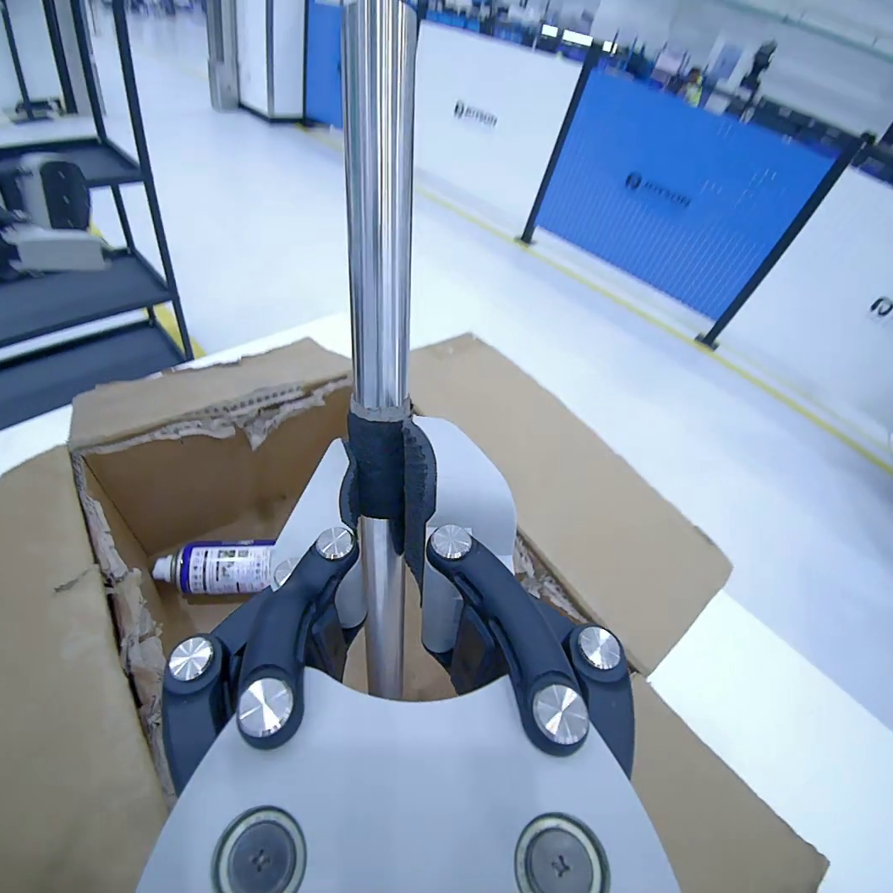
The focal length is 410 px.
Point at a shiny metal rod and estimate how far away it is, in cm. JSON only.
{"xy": [377, 211], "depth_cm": 9.1}
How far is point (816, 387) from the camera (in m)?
2.279
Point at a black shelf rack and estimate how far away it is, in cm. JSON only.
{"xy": [35, 283], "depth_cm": 109.3}
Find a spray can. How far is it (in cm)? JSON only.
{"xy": [220, 567], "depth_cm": 33.1}
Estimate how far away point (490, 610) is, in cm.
7.5
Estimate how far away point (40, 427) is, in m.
0.430
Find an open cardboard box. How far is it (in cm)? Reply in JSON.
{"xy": [11, 525], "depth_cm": 22.0}
